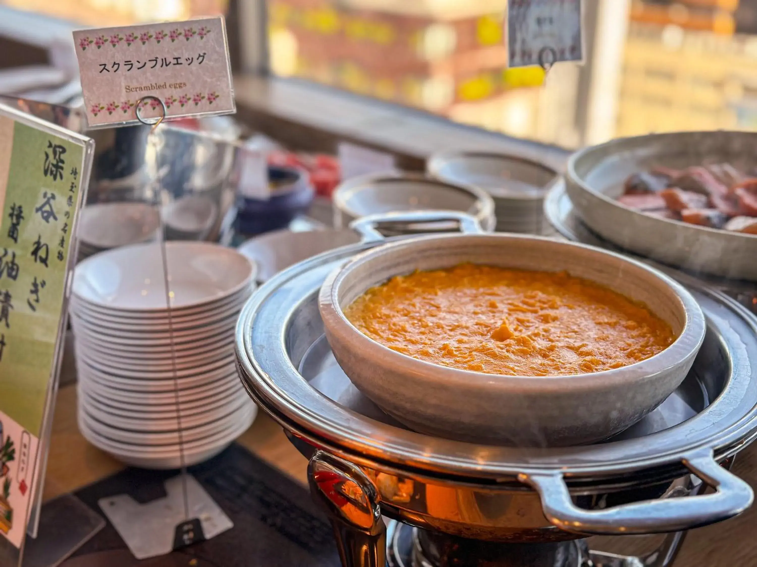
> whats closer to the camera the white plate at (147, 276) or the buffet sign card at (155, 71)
The buffet sign card
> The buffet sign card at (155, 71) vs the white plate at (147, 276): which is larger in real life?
The white plate
